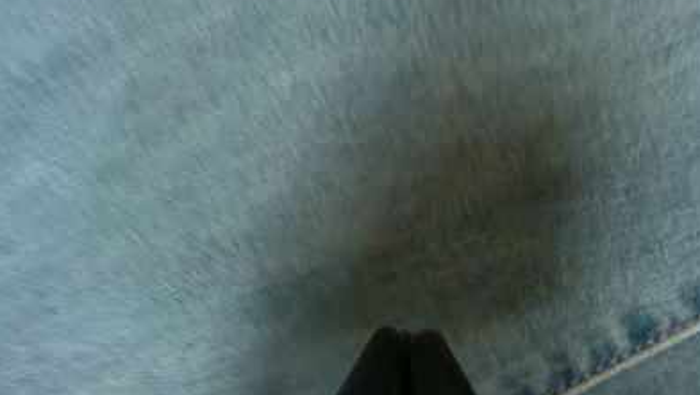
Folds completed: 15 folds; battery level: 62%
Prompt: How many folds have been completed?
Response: A total of 15 folds have been completed.

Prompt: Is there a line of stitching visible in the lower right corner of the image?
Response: Yes, a line of stitching is visible in the lower right corner.

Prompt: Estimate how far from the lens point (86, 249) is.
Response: 13.6 cm, roughly.

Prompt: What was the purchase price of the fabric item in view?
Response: The photo cannot show that.

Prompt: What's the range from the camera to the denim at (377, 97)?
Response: Estimated at 12.7 cm.

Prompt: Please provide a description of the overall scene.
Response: The image is a close view of faded blue denim fabric that fills nearly the entire frame. A dark, shadowy area lies to the right of centre, and a stitched seam runs through the lower right corner. The dark tips of what appears to be a gripper are visible at the bottom edge.

